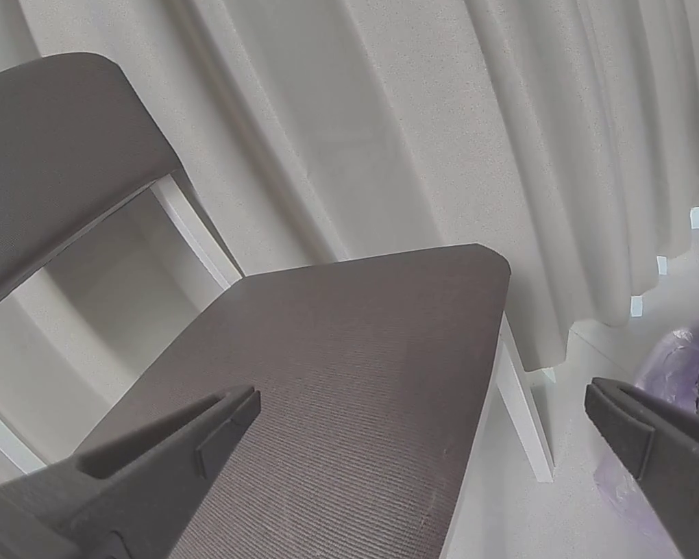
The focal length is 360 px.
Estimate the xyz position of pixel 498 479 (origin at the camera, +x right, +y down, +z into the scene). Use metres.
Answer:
(0.228, 0.337, 0.525)

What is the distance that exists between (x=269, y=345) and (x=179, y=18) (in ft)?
1.33

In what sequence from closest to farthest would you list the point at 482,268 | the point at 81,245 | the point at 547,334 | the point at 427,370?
the point at 427,370 → the point at 482,268 → the point at 81,245 → the point at 547,334

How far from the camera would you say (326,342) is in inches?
11.54

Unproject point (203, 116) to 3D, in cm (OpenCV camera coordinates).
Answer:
(-18.2, -18.8, 39.4)

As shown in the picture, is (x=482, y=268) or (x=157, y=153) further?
(x=157, y=153)

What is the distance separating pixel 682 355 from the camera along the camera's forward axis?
0.29 metres

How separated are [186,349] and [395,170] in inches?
13.32

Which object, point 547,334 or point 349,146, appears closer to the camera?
point 349,146

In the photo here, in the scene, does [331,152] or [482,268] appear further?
[331,152]

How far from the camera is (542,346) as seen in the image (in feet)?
1.89

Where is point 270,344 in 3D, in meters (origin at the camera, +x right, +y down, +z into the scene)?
(-0.072, 0.059, 0.330)

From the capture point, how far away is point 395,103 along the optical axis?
0.42 meters

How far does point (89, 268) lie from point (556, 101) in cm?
67.7

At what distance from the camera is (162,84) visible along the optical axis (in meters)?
0.37

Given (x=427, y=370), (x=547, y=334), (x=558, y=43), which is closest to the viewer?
(x=427, y=370)

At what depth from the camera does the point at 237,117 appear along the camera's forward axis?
412 millimetres

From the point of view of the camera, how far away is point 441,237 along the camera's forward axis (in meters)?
0.53

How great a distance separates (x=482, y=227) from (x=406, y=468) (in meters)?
0.39

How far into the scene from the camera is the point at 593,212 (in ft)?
1.52

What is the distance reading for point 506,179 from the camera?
422 millimetres

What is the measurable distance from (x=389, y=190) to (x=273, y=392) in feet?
0.96

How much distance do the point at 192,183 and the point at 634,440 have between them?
1.571 feet
